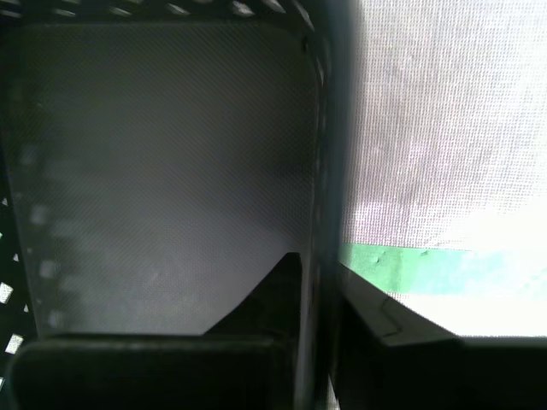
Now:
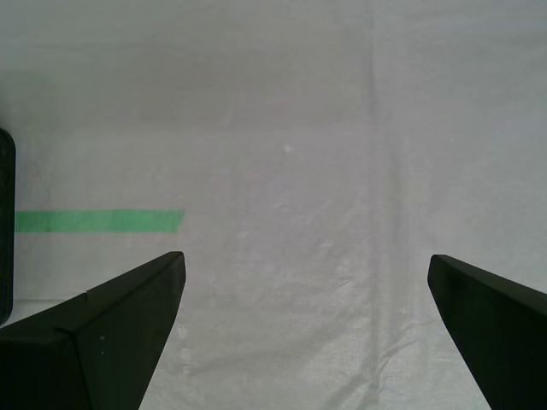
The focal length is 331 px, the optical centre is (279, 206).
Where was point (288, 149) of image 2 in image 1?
out of view
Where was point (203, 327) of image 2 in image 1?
out of view
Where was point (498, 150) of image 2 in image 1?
out of view
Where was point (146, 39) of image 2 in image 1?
out of view
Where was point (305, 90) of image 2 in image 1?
out of view
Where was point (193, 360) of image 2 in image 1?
out of view
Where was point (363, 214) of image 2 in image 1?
out of view
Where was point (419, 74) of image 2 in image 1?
out of view
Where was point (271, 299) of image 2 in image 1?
out of view
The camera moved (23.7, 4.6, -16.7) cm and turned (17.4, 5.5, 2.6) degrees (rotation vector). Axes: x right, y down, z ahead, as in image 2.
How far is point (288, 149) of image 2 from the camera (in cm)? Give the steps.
Match in image 1: out of view, so can't triangulate
Depth by eye: about 28.3 cm
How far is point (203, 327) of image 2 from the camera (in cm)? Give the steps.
Match in image 1: out of view, so can't triangulate
Depth by eye: about 28.0 cm
